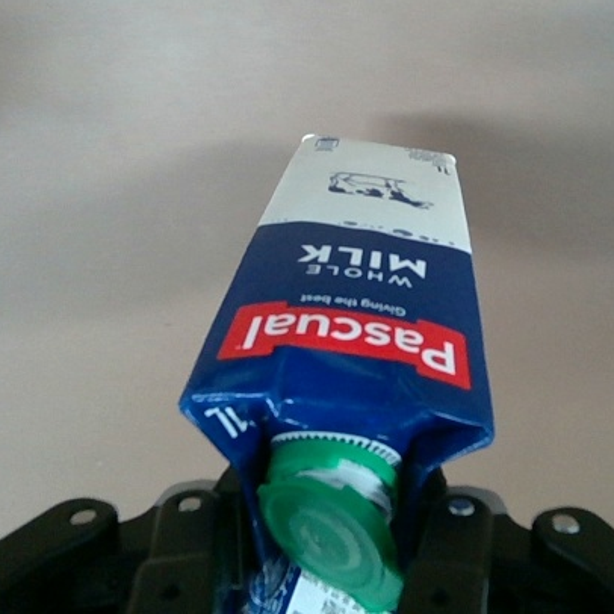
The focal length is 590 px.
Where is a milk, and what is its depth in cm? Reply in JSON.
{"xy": [360, 298], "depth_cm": 14.7}
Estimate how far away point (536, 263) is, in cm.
42.9
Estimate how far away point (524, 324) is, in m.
0.447
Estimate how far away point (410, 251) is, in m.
0.172
